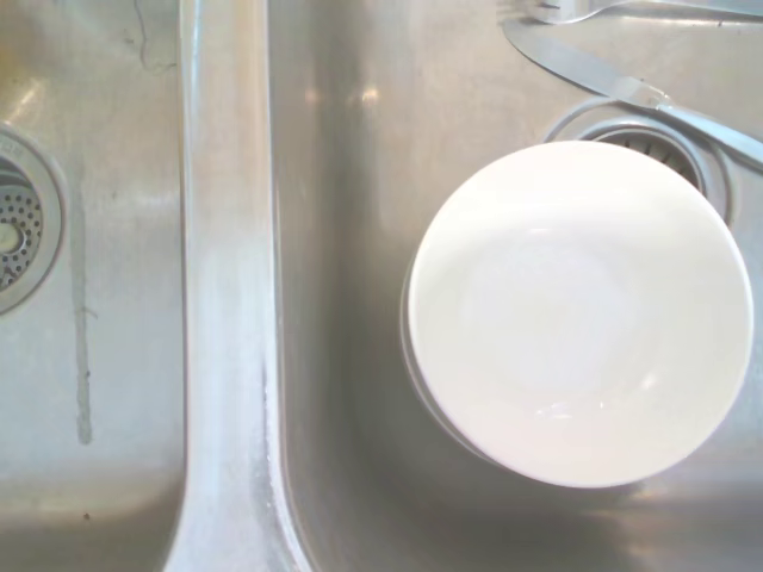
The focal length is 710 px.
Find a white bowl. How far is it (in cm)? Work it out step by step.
Position in the image: (578, 310)
Edges: (456, 190), (705, 438)
Span in pixels = √((705 - 456)² + (438 - 190)²) = 351 px
Actual span ≈ 15.4 cm
Distance from the camera = focal length · actual span / span in pixels = 710 · 15.4 / 351 = 31.2 cm
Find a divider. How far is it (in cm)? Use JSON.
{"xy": [228, 299], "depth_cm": 23.2}
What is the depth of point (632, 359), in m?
0.34
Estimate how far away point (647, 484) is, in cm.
40.5
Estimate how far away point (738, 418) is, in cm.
40.8
